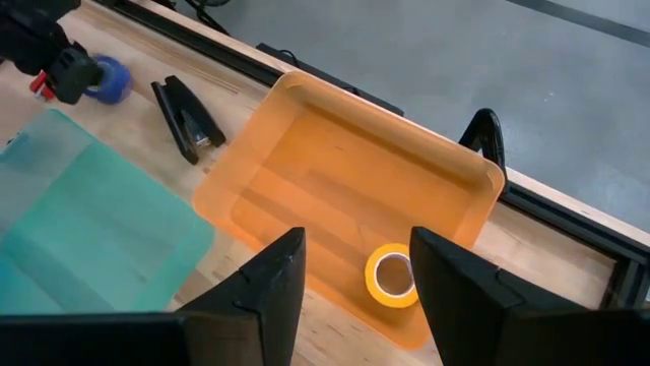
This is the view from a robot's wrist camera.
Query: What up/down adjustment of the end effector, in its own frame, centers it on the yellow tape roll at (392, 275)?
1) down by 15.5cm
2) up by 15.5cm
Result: 1) down by 15.5cm
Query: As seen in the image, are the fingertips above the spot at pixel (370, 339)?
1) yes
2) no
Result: 1) yes
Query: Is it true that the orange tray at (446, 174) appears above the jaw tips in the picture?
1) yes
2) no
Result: 1) yes
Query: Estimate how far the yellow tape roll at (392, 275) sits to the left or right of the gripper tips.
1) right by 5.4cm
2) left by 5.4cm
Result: 1) right by 5.4cm
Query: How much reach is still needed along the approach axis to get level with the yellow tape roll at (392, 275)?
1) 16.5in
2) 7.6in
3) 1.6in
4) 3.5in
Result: 2) 7.6in
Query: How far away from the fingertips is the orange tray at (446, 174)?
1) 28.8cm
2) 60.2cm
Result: 1) 28.8cm
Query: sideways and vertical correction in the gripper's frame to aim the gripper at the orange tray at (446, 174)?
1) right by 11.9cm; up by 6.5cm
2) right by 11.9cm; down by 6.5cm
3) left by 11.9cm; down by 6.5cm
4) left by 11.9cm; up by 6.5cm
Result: 2) right by 11.9cm; down by 6.5cm
